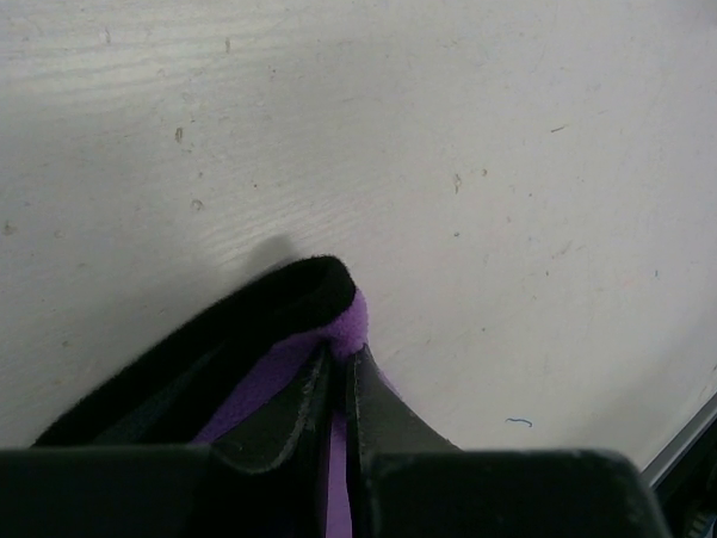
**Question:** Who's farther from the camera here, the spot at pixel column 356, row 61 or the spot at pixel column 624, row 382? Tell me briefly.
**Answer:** My answer is the spot at pixel column 624, row 382.

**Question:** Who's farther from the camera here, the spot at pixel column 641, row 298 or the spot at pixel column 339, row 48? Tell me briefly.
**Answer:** My answer is the spot at pixel column 641, row 298.

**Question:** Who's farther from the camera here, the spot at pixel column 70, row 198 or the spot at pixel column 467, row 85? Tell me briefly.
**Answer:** My answer is the spot at pixel column 467, row 85.

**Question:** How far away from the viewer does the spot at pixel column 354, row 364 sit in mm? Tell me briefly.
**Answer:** 120mm or so.

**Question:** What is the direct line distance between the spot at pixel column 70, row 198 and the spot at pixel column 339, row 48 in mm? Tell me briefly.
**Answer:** That's roughly 85mm.

